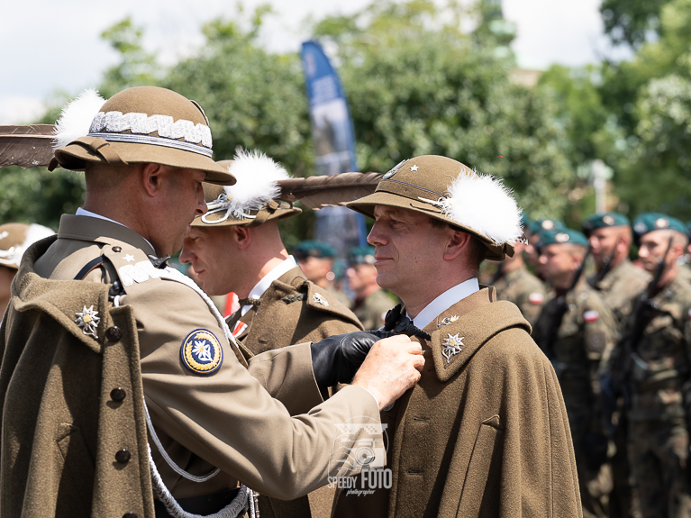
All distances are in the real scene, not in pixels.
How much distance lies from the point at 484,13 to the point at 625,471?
3015cm

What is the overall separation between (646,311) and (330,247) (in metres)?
4.91

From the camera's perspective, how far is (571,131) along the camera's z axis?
3508cm

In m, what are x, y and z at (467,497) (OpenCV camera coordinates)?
(0.39, 0.77, 2.44)

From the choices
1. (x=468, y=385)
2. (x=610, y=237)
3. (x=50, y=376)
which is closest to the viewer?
(x=50, y=376)

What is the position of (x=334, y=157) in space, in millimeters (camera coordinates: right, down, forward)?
(-195, -1850, 13858)

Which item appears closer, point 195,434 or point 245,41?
point 195,434

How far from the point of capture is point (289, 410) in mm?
2717

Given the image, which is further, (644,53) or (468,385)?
(644,53)

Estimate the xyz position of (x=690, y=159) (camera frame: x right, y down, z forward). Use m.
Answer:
(8.10, -2.35, 17.75)

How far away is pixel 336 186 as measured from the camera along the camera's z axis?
360 cm

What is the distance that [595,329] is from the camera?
7.77 metres

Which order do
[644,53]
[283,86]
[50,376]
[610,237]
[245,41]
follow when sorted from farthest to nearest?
[644,53]
[245,41]
[283,86]
[610,237]
[50,376]

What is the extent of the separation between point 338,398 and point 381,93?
17.0m

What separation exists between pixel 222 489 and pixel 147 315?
2.23 ft

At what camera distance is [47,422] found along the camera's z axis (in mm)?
1955

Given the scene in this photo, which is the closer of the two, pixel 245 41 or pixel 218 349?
pixel 218 349

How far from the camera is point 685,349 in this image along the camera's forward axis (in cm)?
737

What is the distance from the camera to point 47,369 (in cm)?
205

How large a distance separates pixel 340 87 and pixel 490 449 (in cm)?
1260

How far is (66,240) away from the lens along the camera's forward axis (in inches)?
91.8

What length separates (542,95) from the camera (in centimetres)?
1929

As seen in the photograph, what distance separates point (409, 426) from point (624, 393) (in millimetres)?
5704
